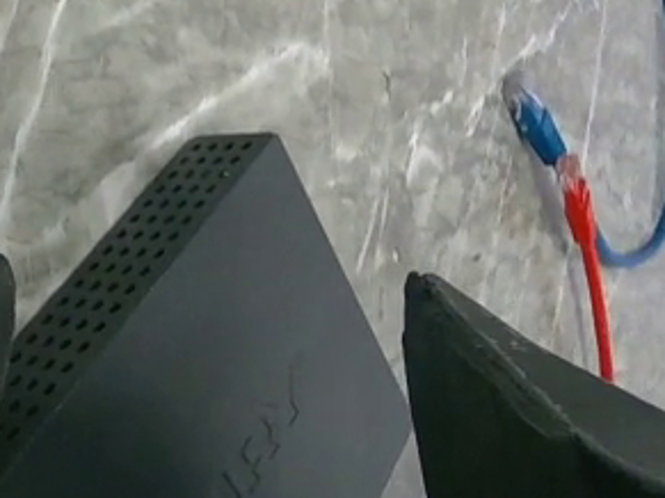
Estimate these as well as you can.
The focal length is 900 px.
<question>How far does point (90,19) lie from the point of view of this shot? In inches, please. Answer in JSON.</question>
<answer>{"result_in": 7.2}</answer>
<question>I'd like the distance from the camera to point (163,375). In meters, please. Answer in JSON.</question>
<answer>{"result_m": 0.170}</answer>
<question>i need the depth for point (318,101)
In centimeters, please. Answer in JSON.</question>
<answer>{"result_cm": 25.4}</answer>
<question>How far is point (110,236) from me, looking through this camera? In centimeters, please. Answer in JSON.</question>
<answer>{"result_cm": 18.6}</answer>
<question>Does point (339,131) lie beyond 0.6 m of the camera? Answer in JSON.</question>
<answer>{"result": false}</answer>
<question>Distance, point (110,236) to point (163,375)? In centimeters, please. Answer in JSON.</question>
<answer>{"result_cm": 3.5}</answer>
